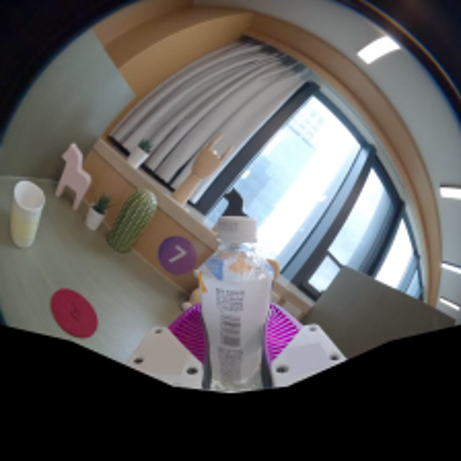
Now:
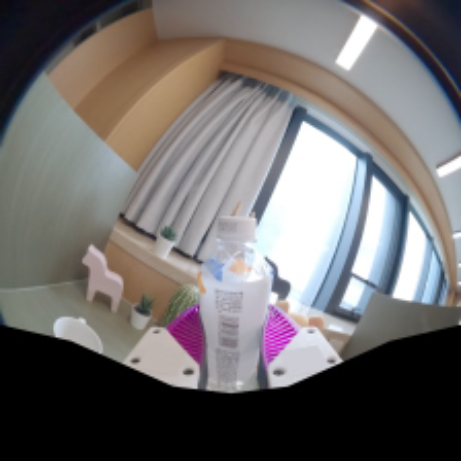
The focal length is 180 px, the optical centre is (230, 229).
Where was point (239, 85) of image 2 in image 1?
[257, 49]
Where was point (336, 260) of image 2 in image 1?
[314, 233]
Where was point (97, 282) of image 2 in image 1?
[68, 177]
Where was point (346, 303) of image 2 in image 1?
[316, 280]
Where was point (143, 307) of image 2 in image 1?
[99, 205]
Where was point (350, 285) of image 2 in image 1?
[324, 263]
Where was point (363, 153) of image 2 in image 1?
[368, 144]
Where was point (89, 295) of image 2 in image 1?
[58, 190]
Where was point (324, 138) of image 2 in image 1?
[330, 117]
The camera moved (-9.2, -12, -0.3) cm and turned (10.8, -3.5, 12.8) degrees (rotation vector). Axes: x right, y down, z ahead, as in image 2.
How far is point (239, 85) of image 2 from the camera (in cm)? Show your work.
Same point in image 1: (257, 49)
Lens distortion: too large to triangulate
Depth by eye ≈ 98.2 cm
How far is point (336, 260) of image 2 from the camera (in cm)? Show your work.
Same point in image 1: (314, 233)
Lens distortion: too large to triangulate
Depth by eye ≈ 116.5 cm
